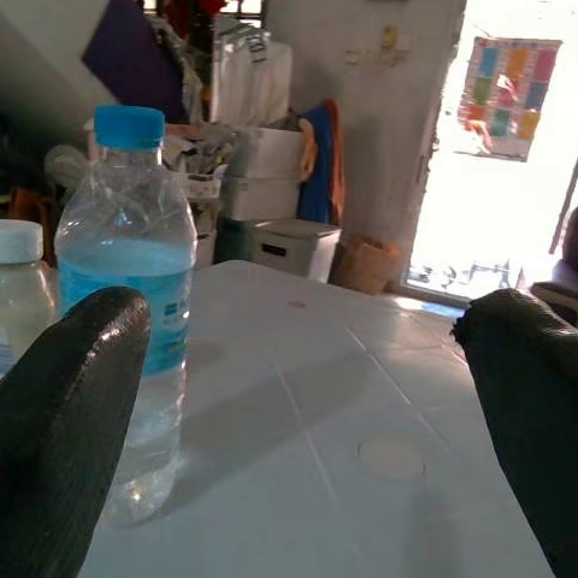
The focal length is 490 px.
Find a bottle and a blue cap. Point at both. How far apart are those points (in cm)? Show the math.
Bottle: pixel (127, 229), depth: about 21.6 cm
Blue cap: pixel (124, 127), depth: about 21.3 cm
Offset across the image: about 4.4 cm
Depth offset = 21.6 - 21.3 = 0.3 cm
Straight-line distance = sqrt(offset across the image^2 + depth offset^2) = sqrt(4.4^2 + 0.3^2) = 4.4 cm
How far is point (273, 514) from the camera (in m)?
0.282
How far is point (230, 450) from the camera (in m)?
0.336
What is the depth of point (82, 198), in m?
0.218
